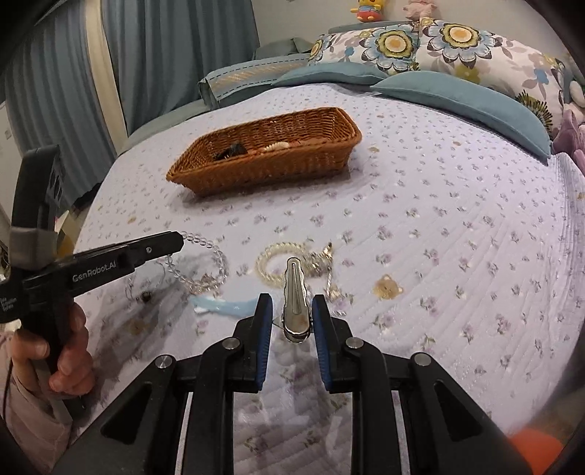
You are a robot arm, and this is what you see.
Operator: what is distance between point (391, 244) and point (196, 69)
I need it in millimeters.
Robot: ~2513 millimeters
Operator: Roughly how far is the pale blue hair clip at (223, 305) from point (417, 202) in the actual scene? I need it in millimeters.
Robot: ~234 millimeters
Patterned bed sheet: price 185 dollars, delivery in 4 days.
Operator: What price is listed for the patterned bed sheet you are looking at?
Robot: 185 dollars
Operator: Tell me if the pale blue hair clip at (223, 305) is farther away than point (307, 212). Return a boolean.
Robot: false
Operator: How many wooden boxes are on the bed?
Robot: There is one wooden box on the bed.
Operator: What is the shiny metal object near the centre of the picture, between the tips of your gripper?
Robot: It looks like a metal spoon.
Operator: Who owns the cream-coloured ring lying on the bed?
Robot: I can't tell from the photo.
